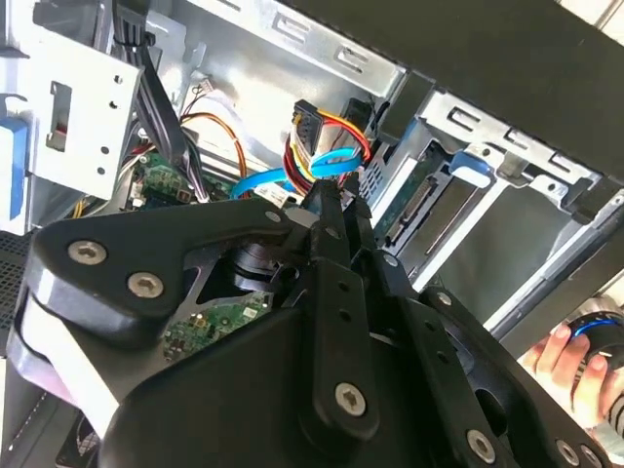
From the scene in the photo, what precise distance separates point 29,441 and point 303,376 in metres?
0.390

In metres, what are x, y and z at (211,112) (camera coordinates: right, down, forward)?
(-0.074, -0.090, 0.290)

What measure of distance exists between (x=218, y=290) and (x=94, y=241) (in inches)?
1.56

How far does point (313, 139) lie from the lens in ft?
0.655

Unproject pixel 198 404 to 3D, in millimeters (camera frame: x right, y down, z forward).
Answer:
(-17, 26, 58)

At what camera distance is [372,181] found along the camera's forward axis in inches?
8.31

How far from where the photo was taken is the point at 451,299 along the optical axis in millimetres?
121

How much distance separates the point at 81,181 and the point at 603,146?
0.679 ft

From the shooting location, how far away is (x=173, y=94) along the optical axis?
0.243m

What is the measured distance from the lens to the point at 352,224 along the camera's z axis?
14.9 cm

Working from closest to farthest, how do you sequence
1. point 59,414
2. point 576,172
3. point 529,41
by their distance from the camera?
point 529,41 → point 576,172 → point 59,414

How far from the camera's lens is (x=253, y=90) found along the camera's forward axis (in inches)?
11.76

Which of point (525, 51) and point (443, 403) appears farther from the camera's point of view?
point (525, 51)

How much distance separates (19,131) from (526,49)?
0.600ft

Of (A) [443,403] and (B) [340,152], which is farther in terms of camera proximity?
(B) [340,152]

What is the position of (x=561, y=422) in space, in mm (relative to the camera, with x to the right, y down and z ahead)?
(56, 43, 85)

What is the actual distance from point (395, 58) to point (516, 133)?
5.6cm

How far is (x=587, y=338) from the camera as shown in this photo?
393 mm

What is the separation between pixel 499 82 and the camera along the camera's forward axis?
129 mm

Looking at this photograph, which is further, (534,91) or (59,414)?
(59,414)

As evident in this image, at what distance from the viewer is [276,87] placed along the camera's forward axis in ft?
0.975

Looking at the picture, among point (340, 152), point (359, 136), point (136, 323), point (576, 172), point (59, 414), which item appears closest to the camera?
point (136, 323)

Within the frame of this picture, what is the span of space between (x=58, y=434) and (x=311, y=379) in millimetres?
371
